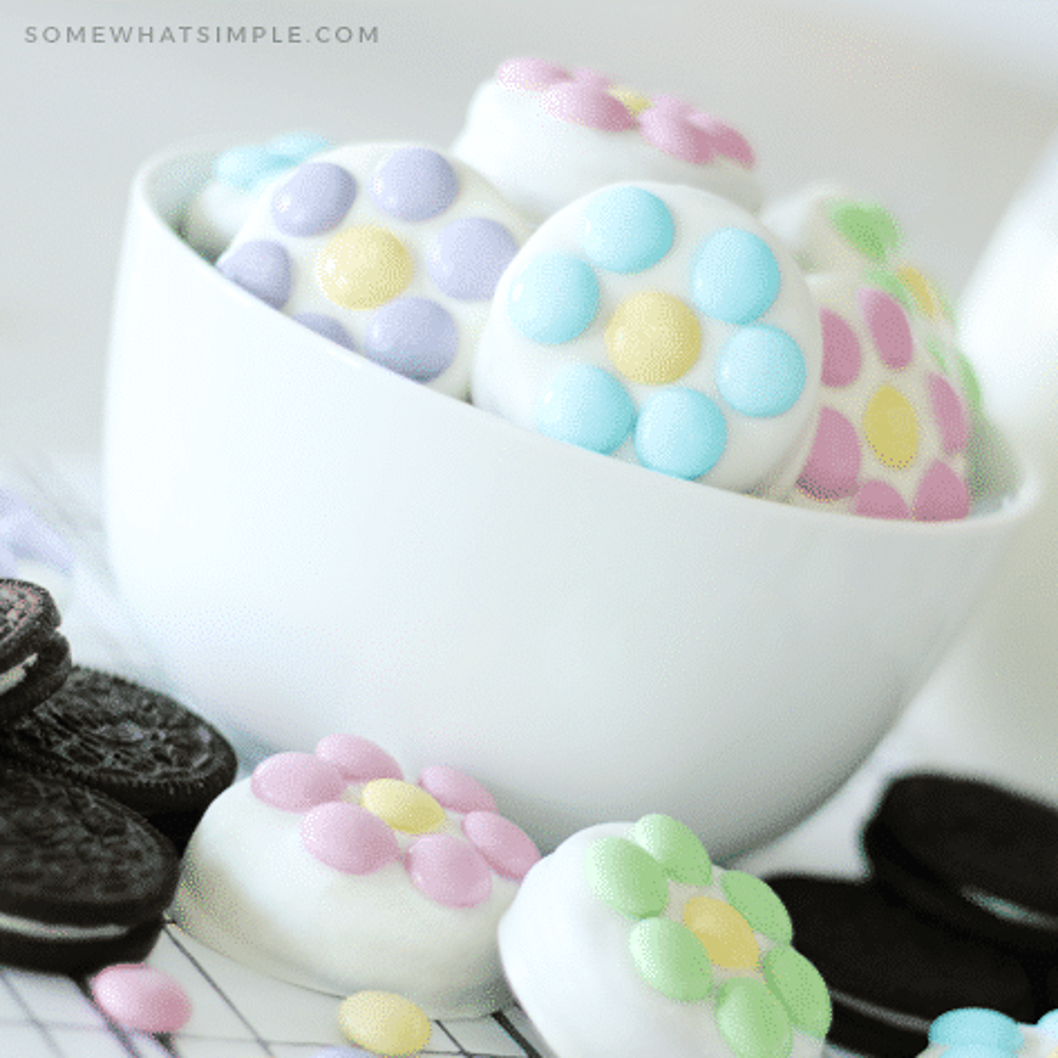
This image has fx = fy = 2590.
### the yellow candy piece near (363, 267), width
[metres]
I'd put it at 0.014 m.

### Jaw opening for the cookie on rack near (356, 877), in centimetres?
roughly 4.5 cm

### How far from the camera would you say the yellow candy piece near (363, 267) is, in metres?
It's 0.378 m away.

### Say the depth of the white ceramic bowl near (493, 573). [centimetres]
The white ceramic bowl near (493, 573) sits about 37.3 cm away.

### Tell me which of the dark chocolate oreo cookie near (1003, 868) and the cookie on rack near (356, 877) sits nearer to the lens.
The cookie on rack is the nearer one.

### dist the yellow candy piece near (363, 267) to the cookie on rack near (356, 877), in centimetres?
They're about 9.0 cm apart.

